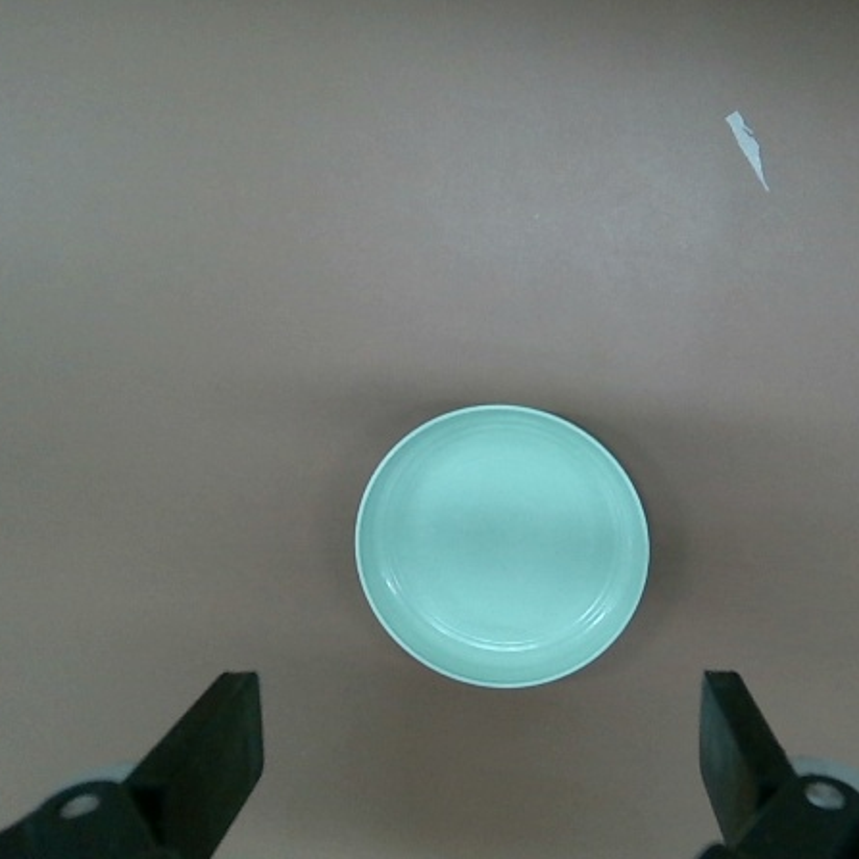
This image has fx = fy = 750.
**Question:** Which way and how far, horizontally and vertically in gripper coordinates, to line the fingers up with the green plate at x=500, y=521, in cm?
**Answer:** Move 1.1 cm left and 4.9 cm down.

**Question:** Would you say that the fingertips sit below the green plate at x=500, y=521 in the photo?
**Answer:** Yes.

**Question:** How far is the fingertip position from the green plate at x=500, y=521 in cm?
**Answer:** Around 35.4 cm, I'd say.

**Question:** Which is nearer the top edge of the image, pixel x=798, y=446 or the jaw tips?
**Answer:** Pixel x=798, y=446 is nearer the top of the image than the jaw tips.

